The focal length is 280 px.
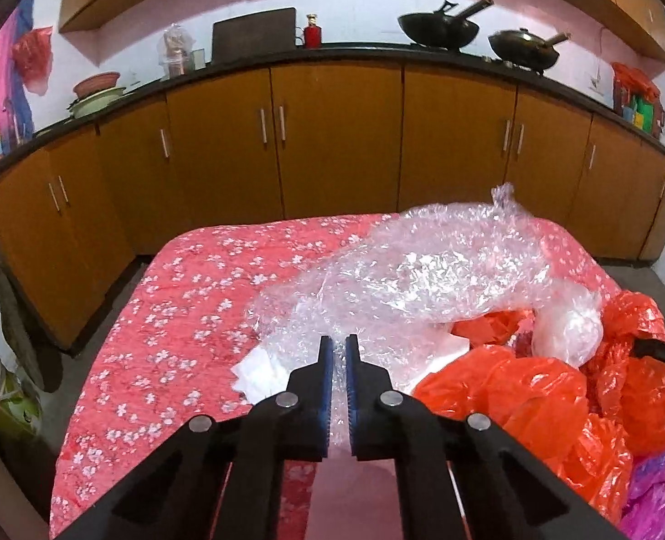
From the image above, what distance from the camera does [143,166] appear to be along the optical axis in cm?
82.0

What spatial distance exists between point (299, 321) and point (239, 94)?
2.661 ft

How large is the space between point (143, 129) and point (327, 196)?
716 mm

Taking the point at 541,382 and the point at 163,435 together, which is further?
the point at 163,435

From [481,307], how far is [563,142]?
101.9cm

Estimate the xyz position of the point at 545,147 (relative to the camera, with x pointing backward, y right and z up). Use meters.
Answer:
(-0.688, 0.725, 0.425)

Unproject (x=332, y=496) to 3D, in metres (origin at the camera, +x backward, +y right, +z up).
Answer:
(-0.104, -0.001, -0.111)

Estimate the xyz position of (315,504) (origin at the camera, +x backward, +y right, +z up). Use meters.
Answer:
(-0.101, -0.009, -0.114)

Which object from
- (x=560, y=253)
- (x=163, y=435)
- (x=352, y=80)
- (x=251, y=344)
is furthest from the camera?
(x=352, y=80)

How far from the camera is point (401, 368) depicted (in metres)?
0.131

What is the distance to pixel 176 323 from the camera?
20.2cm

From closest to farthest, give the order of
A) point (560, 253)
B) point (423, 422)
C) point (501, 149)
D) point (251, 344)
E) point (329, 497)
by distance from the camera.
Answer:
point (423, 422)
point (329, 497)
point (251, 344)
point (560, 253)
point (501, 149)

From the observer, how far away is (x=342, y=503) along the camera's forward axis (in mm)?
101

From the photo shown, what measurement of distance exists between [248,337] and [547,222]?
0.400 metres

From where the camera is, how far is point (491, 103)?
0.642 meters

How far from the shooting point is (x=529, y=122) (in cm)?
65.1

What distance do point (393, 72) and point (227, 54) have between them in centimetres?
85.8

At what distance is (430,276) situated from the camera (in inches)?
5.48

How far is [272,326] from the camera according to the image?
0.482 feet

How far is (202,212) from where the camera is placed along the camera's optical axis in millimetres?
937

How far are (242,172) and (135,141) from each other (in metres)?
0.463

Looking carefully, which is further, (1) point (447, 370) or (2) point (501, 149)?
(2) point (501, 149)

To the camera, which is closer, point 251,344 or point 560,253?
point 251,344
